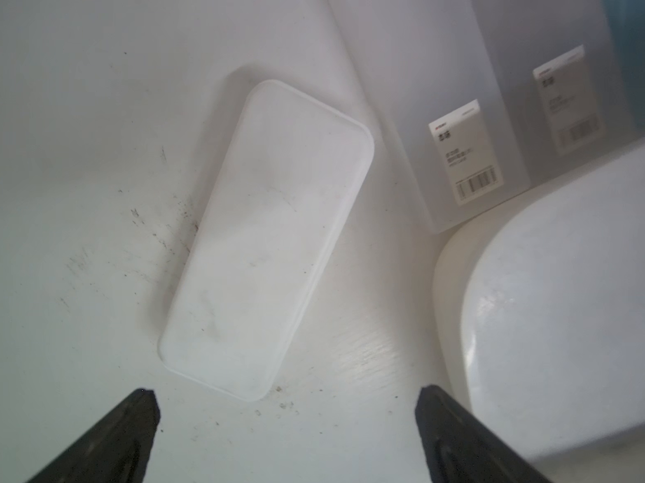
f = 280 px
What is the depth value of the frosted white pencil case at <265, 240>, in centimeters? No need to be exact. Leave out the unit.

19

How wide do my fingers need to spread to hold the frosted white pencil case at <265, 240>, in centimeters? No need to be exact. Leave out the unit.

9

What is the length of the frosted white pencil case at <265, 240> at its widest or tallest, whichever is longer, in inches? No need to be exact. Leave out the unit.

8

